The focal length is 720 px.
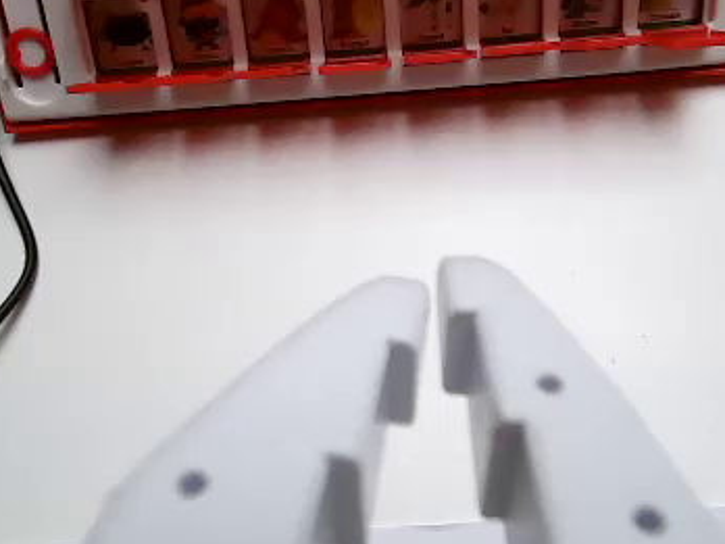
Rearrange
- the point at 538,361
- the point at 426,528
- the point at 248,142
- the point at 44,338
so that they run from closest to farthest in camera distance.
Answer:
the point at 538,361
the point at 426,528
the point at 44,338
the point at 248,142

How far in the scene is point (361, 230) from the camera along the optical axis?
276 millimetres

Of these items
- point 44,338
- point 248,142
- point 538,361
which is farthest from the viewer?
point 248,142

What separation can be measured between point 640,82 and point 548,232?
8.1 cm

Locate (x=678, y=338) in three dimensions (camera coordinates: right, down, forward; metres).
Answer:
(0.109, 0.023, 0.253)

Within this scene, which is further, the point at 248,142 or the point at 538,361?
the point at 248,142

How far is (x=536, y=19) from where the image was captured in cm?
28.1

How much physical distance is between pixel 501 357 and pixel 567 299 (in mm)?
185

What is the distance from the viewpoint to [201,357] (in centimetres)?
26.0

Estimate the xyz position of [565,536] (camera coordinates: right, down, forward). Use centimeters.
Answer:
(1.7, 2.2, 6.2)

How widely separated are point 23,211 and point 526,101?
0.680 ft

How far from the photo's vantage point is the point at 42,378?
0.260 meters

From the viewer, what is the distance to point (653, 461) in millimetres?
70

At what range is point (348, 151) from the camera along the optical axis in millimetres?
290

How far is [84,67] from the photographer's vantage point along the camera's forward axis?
0.283 metres

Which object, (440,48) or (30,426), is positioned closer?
(30,426)

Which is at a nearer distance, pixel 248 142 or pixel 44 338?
pixel 44 338

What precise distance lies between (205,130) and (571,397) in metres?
0.247

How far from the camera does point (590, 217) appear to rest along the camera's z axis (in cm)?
27.2

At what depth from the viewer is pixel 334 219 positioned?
10.94 inches

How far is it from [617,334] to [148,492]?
0.218m

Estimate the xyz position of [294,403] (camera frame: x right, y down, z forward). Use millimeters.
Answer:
(-7, 14, 77)

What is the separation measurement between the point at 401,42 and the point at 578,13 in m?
0.071
